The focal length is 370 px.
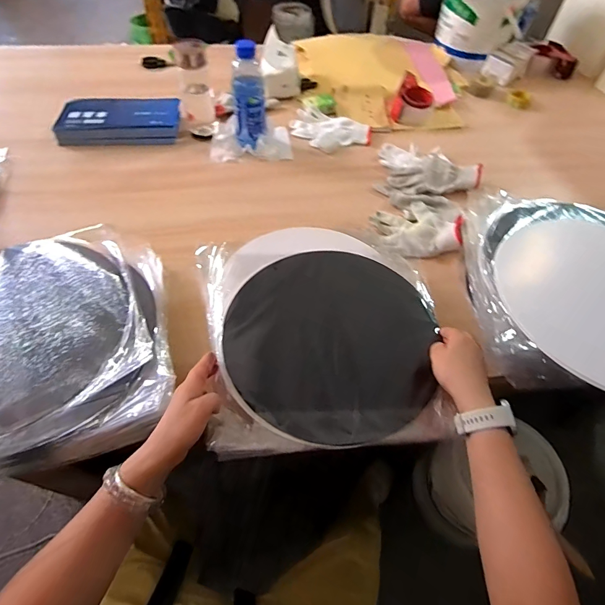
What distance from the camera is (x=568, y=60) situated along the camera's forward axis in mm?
1122

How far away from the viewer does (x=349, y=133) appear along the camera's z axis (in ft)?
2.92

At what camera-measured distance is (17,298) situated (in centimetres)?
50.9

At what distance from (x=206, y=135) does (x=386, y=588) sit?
4.191 ft

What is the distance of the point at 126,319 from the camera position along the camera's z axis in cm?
49.6

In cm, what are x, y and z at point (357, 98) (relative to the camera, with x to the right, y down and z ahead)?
(14.4, -53.7, 97.4)

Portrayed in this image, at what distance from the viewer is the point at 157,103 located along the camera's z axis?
35.27 inches

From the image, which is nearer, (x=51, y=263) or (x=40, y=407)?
(x=40, y=407)

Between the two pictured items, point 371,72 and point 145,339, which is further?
point 371,72

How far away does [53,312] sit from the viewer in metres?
0.50

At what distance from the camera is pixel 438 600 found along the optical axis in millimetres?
891

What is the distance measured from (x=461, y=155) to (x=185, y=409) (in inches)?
34.84

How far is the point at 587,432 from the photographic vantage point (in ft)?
4.31

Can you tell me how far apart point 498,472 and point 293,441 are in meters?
0.22

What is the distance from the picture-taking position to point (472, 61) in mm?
1114

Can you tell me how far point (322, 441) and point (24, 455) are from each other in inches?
13.05

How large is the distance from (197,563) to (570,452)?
1.31 meters

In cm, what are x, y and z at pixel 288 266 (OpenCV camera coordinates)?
(-2.2, -5.7, 58.7)

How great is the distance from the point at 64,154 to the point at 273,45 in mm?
570

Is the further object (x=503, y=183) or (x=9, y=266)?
(x=503, y=183)

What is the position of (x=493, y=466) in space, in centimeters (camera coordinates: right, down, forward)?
(19.4, 16.7, 37.6)

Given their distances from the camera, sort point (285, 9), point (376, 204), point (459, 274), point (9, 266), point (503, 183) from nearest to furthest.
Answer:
point (9, 266) < point (459, 274) < point (376, 204) < point (503, 183) < point (285, 9)

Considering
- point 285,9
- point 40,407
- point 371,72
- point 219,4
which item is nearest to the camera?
point 40,407
